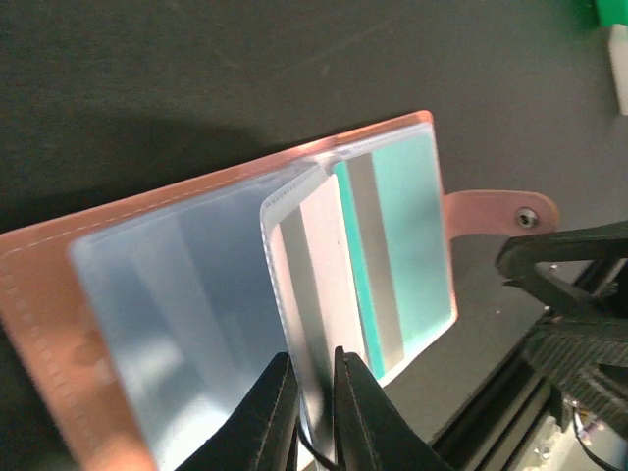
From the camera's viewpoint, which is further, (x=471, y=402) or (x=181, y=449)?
(x=471, y=402)

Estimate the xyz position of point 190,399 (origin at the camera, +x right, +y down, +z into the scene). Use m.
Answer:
(-0.032, 0.041, 0.099)

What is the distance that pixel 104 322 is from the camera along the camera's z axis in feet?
0.277

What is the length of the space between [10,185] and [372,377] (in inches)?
3.21

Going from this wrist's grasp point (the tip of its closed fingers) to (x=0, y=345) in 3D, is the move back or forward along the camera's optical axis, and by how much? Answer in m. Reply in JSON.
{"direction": "back", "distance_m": 0.019}

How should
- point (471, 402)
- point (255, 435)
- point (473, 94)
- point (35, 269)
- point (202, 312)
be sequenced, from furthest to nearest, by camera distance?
1. point (471, 402)
2. point (473, 94)
3. point (202, 312)
4. point (35, 269)
5. point (255, 435)

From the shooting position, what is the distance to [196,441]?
9.9 cm

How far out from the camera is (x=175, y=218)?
0.298 ft

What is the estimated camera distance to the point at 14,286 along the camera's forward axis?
0.075 meters

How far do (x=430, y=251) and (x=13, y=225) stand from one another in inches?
5.53

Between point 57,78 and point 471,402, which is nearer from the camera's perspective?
point 57,78

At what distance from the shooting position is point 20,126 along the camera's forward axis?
76mm

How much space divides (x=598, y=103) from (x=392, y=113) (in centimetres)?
29.9

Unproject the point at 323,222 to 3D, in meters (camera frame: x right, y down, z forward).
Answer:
(0.002, -0.004, 0.102)

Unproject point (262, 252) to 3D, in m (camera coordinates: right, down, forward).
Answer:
(-0.015, 0.004, 0.108)

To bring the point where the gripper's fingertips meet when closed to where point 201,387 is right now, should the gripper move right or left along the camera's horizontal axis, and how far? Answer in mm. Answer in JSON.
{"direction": "left", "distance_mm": 30}

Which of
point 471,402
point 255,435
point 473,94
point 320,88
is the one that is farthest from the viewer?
point 471,402

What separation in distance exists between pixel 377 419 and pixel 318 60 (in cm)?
10.8

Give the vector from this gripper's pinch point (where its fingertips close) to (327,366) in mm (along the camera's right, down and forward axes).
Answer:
(3, 0, 4)

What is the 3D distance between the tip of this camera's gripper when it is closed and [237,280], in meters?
0.031

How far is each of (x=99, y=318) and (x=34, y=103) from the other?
4.6 cm

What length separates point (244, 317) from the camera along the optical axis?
10.5 centimetres

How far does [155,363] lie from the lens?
0.091 metres

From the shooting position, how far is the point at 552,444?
33.0 cm

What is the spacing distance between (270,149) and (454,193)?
10.4cm

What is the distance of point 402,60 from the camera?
154 millimetres

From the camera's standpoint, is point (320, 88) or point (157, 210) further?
point (320, 88)
